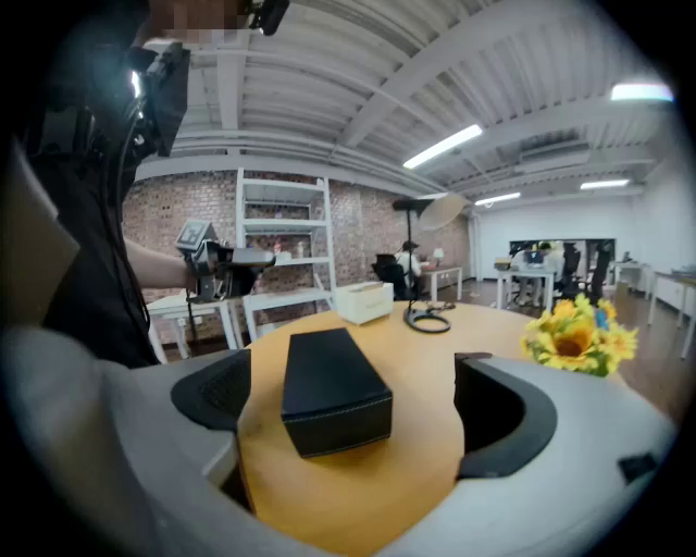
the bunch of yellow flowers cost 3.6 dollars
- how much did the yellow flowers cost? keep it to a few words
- 3.6 dollars
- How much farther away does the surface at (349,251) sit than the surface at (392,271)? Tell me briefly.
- The gap is 0.57 meters.
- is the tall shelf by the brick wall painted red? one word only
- no
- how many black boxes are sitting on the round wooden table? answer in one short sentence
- there is one black box on the table.
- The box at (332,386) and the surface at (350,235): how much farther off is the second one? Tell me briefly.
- The surface at (350,235) is farther by 2.47 meters.
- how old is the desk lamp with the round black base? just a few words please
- can't tell from the photo
